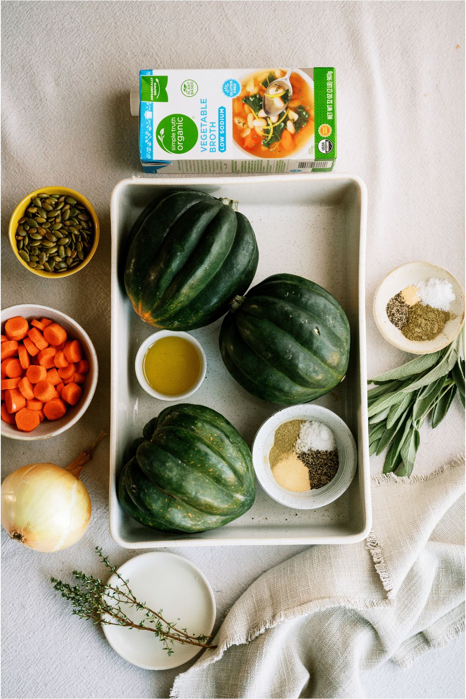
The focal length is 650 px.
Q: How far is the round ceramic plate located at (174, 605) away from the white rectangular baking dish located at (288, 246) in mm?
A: About 409 mm
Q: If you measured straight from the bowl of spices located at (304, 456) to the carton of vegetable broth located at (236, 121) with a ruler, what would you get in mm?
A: About 349 mm
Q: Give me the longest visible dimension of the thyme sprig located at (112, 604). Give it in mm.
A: About 191 mm
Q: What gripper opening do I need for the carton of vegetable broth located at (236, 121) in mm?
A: About 104 mm
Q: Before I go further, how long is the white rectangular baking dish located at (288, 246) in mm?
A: About 381 mm
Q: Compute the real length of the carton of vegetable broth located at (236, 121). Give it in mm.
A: About 200 mm
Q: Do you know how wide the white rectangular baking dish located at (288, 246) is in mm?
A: About 261 mm
